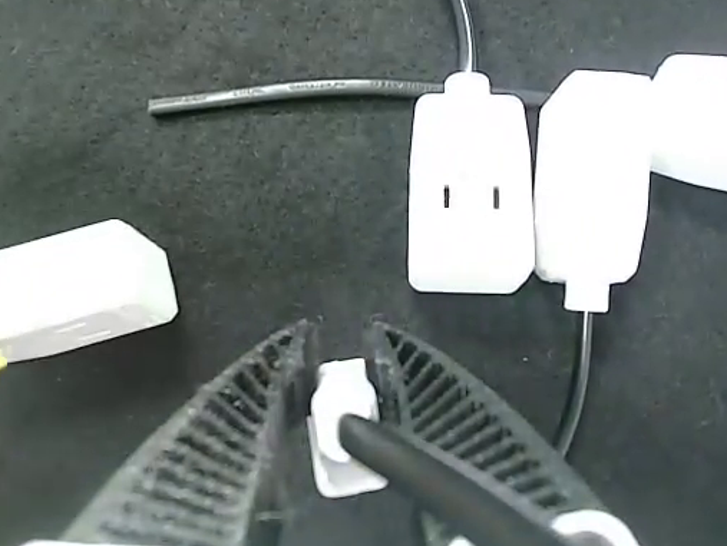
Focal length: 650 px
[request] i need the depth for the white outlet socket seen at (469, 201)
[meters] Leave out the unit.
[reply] 0.15
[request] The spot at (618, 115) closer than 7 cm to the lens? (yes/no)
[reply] no
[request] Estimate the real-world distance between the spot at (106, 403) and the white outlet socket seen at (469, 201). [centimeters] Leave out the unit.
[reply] 10
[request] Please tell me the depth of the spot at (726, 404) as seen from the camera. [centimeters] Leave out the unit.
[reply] 16
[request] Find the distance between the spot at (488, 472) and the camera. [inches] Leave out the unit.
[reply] 4
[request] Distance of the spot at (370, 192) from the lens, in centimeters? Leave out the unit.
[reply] 18
